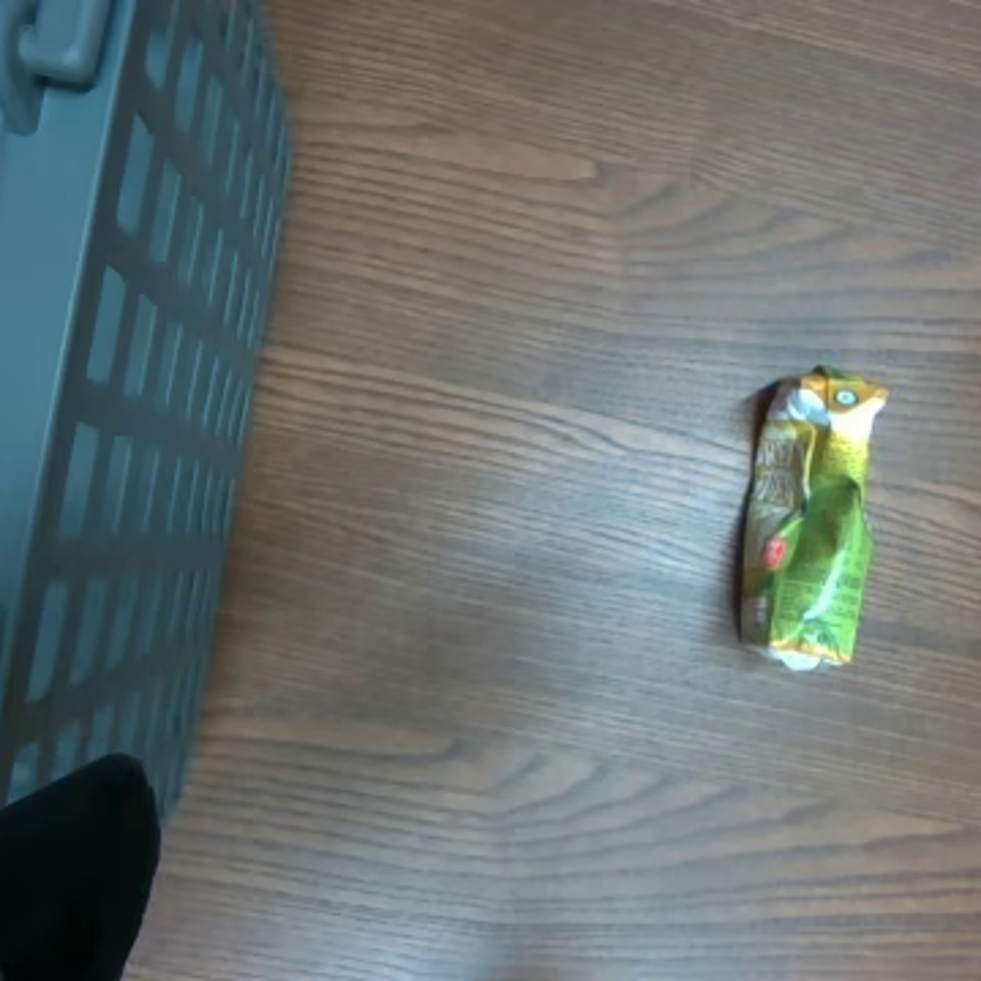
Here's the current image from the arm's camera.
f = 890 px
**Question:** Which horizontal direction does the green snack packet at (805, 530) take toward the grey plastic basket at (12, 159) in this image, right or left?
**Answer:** left

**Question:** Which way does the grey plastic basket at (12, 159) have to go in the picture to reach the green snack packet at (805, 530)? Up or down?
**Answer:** down

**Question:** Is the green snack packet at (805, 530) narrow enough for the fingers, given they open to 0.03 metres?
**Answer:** no

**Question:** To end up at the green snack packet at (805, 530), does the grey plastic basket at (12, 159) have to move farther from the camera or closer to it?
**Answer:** farther

